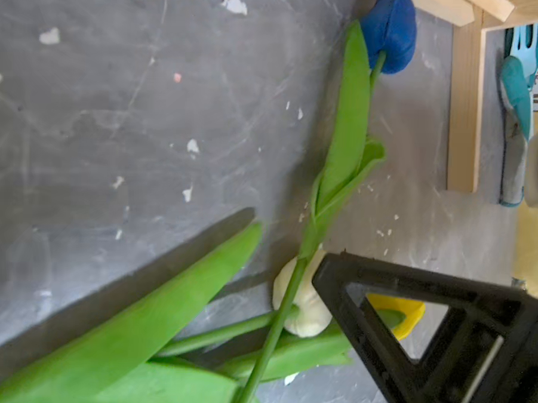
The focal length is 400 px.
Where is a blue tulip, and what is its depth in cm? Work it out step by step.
Pixel: (390, 28)
Edge pixels: (363, 36), (417, 24)
Span in the image = sqrt((417 - 363)^2 + (36 - 24)^2) = 55 px
Real span: about 3.1 cm
Distance = focal length * real span / span in the image = 400 * 3.1 / 55 = 22.5 cm
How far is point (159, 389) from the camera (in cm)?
14.4
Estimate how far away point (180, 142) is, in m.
0.151
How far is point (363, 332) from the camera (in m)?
0.163
